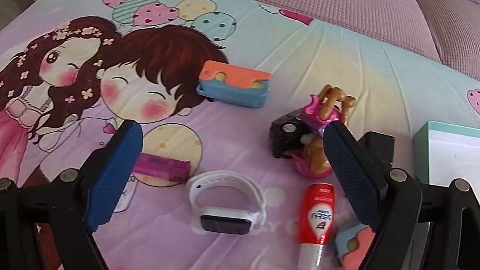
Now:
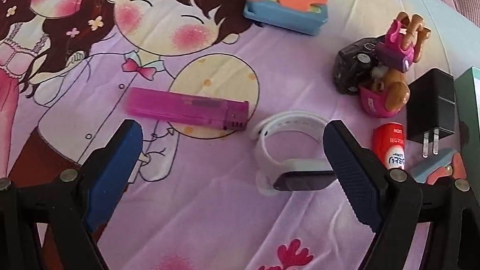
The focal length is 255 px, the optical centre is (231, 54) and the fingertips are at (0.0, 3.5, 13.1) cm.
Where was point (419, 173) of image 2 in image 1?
[347, 229]
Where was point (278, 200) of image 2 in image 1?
[207, 238]
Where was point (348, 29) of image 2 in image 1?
[294, 99]
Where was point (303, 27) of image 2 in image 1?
[244, 101]
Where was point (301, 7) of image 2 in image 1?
[244, 84]
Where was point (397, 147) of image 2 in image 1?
[322, 205]
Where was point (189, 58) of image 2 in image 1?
[151, 126]
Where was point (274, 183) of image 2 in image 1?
[200, 224]
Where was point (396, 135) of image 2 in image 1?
[322, 194]
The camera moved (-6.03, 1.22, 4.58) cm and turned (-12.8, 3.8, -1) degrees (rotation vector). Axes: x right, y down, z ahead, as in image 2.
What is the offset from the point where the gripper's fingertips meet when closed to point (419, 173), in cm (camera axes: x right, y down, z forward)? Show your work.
Match in image 1: (347, 229)
Lens distortion: too large to triangulate
Estimated depth ≈ 13.3 cm
Right of the camera ≈ 13.8 cm
Down from the camera ≈ 8.7 cm
Offset = (right, down, depth) - fingertips = (13.8, 8.7, 13.3) - (0.0, 3.5, 13.1) = (13.8, 5.2, 0.2) cm
If I closed now, would that point be between the fingertips? no
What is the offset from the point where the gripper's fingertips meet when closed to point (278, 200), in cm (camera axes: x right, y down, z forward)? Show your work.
Match in image 1: (207, 238)
Lens distortion: too large to triangulate
Estimated depth ≈ 13.5 cm
Right of the camera ≈ 2.9 cm
Down from the camera ≈ 8.9 cm
Offset = (right, down, depth) - fingertips = (2.9, 8.9, 13.5) - (0.0, 3.5, 13.1) = (2.9, 5.4, 0.4) cm
If I closed now, would that point be between the fingertips? no
